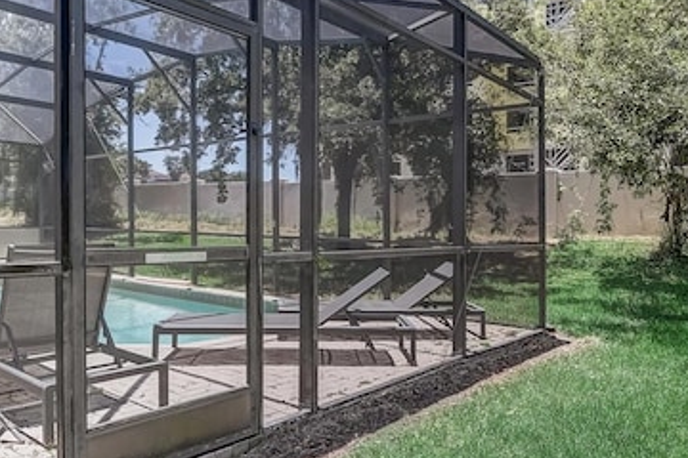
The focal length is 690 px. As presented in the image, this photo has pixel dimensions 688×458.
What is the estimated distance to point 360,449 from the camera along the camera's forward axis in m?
3.82

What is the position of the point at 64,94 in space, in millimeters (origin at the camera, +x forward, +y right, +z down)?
(2930, -1170, -564)

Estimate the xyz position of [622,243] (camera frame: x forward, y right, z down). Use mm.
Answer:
(15122, 6138, 315)

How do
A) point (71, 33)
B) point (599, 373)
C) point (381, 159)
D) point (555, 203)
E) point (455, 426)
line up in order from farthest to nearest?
point (555, 203)
point (381, 159)
point (599, 373)
point (455, 426)
point (71, 33)

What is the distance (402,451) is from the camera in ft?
12.2

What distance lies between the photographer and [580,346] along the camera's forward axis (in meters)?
6.56

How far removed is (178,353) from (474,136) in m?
3.85

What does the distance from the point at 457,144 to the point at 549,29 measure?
23.4ft

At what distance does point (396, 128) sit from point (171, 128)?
3804 mm

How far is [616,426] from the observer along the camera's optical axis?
3944 mm

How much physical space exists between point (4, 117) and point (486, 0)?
898 cm

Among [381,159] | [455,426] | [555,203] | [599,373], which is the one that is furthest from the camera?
[555,203]

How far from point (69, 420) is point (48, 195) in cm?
100

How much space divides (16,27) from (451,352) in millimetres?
4126

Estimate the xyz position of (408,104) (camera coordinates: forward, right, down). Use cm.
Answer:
(695, 65, -126)

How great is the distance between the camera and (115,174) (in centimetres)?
316

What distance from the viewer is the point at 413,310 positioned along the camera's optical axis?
5850mm

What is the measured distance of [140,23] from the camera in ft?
10.8

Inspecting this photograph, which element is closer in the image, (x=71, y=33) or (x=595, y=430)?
(x=71, y=33)

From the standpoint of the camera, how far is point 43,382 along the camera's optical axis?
3452mm

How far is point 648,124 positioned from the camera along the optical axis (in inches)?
350

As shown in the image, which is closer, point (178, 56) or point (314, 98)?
point (178, 56)

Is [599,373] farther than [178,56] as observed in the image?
Yes
